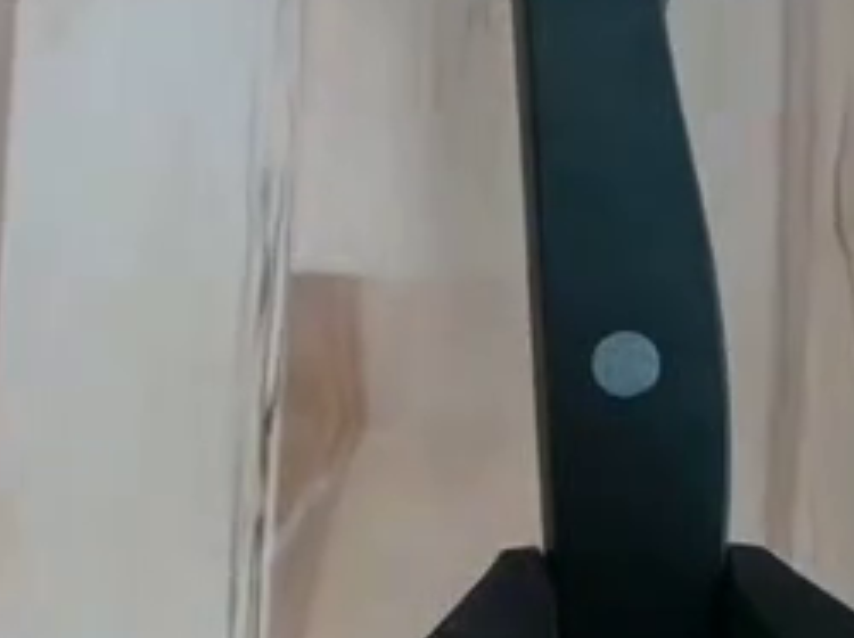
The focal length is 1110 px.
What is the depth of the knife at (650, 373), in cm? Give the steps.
Physical size ≈ 1.7 cm
Opposite edges: (538, 380), (725, 370)
Apparent size = √((725 - 538)² + (380 - 370)²) = 187 px
Depth = focal length · physical size / apparent size = 1110 · 1.7 / 187 = 10.1 cm
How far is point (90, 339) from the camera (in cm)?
17.3
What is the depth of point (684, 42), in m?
0.188
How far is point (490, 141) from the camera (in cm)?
18.3
